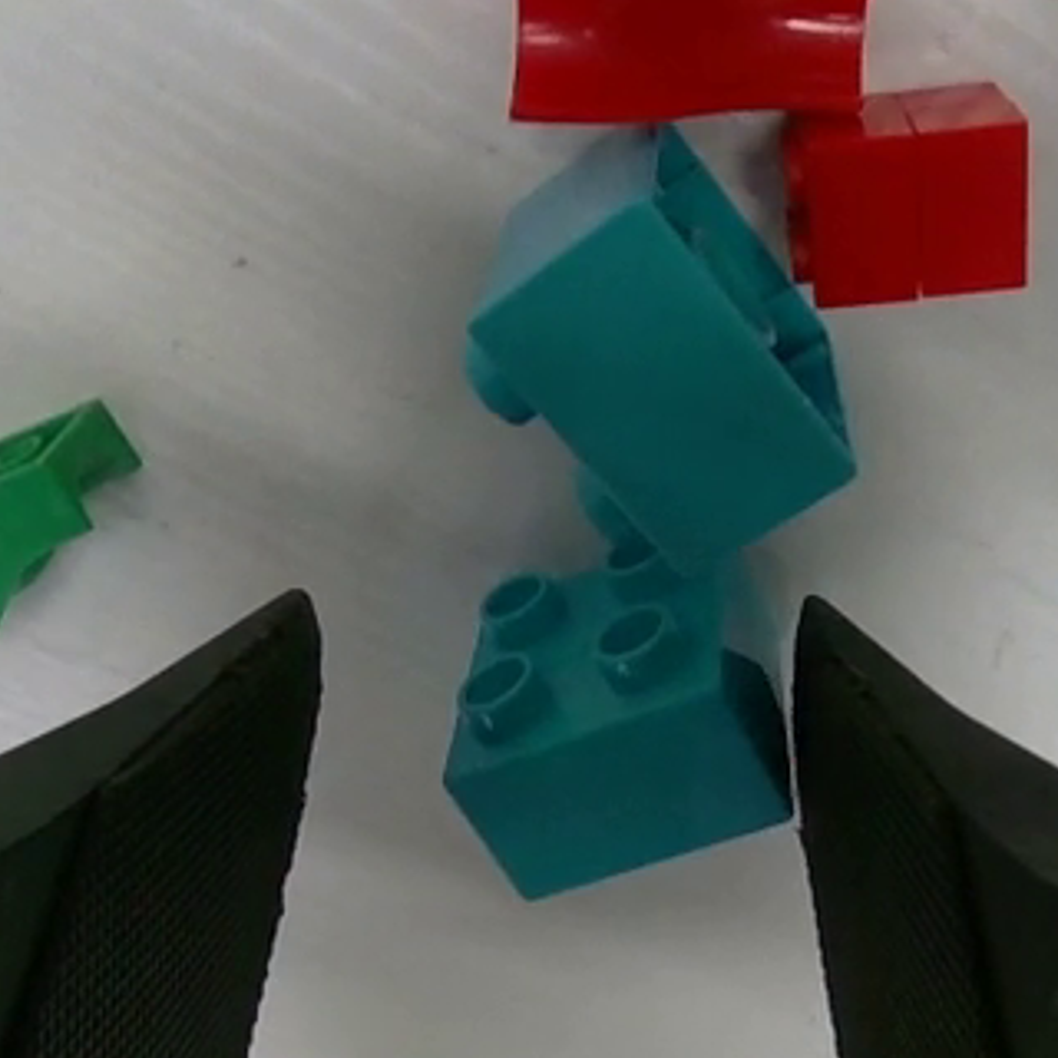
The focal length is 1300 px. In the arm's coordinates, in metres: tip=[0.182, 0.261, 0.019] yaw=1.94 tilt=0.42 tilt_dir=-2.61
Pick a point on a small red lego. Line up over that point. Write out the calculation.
Small red lego: at (659, 18)
Spot straight below the gripper: (551, 629)
Error right in the picture ≈ 0.011 m
Error up in the picture ≈ 0.068 m
Picture right, in the arm's axes = (cos(yaw), sin(yaw)) = (cos(1.94), sin(1.94)) = (-0.361, 0.933)
Picture up, in the arm's axes = (-sin(yaw), cos(yaw)) = (-0.933, -0.361)
Move = error right * picture right + error up * picture up = 0.011 * (-0.361, 0.933) + 0.068 * (-0.933, -0.361) = (-0.067, -0.014) m
Goal = tip + move = (0.182, 0.261) + (-0.067, -0.014) = (0.115, 0.247) m
Distance to move = sqrt((-0.067)^2 + (-0.014)^2) = 0.068 m
Lined up before the move (within 0.02 m)? 0.068 >= 0.02, so no
